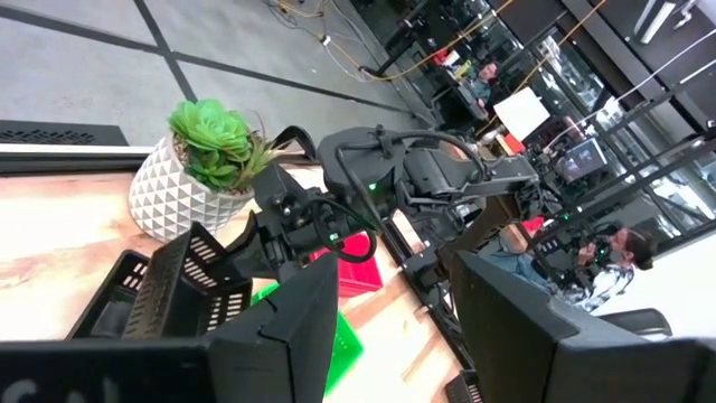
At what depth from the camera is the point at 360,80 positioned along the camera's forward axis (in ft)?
15.228

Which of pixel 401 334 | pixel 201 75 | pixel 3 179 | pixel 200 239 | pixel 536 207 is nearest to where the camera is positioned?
pixel 200 239

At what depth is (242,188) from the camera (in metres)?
0.465

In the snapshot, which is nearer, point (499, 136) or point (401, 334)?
point (401, 334)

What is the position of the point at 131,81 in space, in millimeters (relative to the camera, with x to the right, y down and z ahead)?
(-1168, -631, 1822)

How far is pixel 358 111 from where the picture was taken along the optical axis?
3934 millimetres

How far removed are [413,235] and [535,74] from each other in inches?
172.36

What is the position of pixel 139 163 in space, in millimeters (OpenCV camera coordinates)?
(-308, -57, 498)

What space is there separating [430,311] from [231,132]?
2.058 feet

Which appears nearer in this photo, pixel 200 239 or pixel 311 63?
pixel 200 239

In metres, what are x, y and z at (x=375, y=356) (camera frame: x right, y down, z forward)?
(0.025, 0.269, 0.643)

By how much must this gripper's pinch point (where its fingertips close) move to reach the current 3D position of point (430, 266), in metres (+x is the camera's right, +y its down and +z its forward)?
(0.153, 0.127, 0.754)

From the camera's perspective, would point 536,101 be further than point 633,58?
No

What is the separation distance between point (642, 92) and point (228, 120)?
5.065 meters

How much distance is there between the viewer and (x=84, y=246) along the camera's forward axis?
15.99 inches

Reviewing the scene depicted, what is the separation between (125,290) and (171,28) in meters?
2.489

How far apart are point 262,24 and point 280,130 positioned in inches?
59.16

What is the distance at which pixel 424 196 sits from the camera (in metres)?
0.389

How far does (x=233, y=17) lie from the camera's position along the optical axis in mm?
3057

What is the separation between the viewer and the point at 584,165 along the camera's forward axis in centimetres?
329.6

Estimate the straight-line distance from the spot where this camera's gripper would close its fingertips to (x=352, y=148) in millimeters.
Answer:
240

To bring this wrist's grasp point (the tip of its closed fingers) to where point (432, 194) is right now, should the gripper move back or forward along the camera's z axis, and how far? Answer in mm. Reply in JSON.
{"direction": "forward", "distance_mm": 279}

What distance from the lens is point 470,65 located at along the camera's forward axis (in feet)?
15.106

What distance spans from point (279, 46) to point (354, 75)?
133.1cm

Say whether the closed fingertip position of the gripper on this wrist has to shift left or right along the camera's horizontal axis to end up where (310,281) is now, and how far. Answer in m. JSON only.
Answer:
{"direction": "left", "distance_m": 0.022}

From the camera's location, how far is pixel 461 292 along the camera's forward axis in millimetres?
96

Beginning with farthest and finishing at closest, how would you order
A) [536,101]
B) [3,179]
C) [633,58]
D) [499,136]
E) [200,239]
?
[633,58] → [499,136] → [536,101] → [3,179] → [200,239]
